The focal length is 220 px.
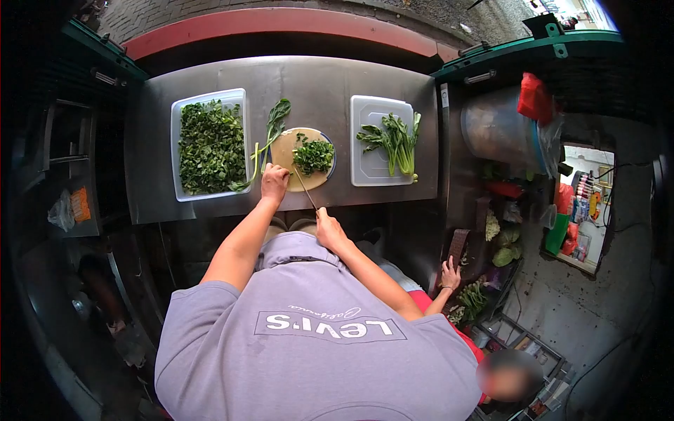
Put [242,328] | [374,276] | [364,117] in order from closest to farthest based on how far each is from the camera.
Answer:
[242,328] → [374,276] → [364,117]

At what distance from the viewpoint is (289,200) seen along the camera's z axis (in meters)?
0.780

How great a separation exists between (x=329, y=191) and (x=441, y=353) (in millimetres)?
676

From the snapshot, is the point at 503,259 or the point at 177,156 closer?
the point at 177,156

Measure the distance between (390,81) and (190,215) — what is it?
153.6 centimetres

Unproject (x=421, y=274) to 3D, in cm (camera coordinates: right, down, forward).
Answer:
(47.0, 37.2, 113.9)

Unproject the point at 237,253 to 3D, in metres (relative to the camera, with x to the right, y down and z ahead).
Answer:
(-0.201, 0.086, 0.388)

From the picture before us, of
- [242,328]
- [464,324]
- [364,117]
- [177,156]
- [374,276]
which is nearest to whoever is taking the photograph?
[242,328]

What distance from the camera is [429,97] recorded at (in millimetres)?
867

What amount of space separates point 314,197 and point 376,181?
25.1 cm

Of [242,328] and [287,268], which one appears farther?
[287,268]

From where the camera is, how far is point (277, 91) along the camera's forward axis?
66.5 centimetres

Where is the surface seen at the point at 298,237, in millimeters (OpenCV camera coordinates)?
(-118, 80, 619)

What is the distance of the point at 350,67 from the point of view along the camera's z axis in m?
0.700

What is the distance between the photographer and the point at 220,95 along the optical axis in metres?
0.603

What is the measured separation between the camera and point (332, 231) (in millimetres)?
616

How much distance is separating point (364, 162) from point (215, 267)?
25.08 inches

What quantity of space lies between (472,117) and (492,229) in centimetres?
60.5

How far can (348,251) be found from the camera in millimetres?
577

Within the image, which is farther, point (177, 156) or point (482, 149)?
point (482, 149)

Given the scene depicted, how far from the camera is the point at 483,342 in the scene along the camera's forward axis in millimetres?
1079

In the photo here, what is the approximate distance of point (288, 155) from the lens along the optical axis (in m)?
0.723

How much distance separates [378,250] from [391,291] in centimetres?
127.5
